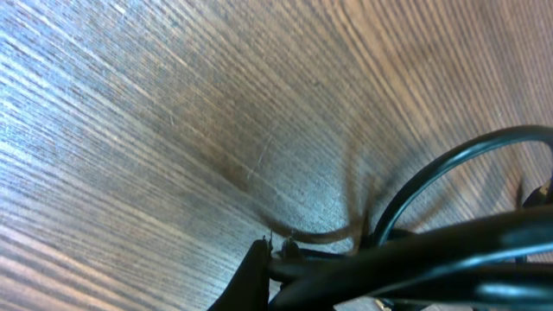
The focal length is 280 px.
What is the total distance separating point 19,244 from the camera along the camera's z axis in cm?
9.2

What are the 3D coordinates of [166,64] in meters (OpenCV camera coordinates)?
(-0.034, -0.028, 0.085)

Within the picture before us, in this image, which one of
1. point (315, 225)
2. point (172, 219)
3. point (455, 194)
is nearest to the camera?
point (172, 219)

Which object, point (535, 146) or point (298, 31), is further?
point (535, 146)

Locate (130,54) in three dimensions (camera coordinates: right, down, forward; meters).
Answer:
(-0.043, -0.030, 0.081)

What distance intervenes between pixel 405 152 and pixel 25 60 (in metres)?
0.137

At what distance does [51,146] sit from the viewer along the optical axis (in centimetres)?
8.4

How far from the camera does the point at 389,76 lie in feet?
0.356

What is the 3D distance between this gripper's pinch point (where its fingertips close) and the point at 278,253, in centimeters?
3.1

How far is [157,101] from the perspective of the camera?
0.088 m

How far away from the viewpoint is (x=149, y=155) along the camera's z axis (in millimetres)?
93

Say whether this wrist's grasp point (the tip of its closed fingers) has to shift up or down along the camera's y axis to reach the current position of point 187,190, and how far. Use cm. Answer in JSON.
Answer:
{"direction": "up", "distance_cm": 2.1}

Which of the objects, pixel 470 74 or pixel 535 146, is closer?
pixel 470 74

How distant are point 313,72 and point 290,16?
20 mm

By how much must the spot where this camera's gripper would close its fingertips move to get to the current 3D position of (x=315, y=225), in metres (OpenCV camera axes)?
(0.018, -0.003, 0.030)

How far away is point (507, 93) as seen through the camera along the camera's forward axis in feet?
0.427

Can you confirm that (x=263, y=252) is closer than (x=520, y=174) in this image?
Yes

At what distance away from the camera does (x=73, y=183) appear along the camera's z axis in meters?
0.090

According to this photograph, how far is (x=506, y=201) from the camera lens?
161 millimetres

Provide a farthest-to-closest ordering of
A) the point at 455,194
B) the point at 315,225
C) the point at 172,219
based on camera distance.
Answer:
the point at 455,194
the point at 315,225
the point at 172,219

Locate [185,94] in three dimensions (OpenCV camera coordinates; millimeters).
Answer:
(-29, -20, 90)

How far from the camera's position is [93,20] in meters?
0.076

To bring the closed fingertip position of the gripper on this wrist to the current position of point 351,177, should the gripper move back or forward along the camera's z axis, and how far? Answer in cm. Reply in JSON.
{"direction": "forward", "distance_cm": 2.6}

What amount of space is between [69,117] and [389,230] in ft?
0.435

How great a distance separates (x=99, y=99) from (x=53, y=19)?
0.074 feet

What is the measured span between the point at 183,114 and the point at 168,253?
0.184 feet

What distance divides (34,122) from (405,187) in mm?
138
